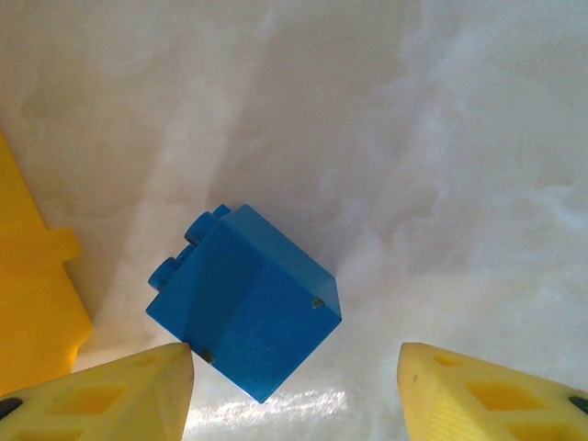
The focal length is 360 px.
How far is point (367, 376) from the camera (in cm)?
12.4
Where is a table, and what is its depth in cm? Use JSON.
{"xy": [441, 138], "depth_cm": 11.0}
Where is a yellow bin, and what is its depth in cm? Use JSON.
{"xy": [28, 304], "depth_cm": 9.8}
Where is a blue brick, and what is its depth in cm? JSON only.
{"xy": [243, 298], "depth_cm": 9.0}
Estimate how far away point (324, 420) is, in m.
0.127
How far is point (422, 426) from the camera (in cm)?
7.9
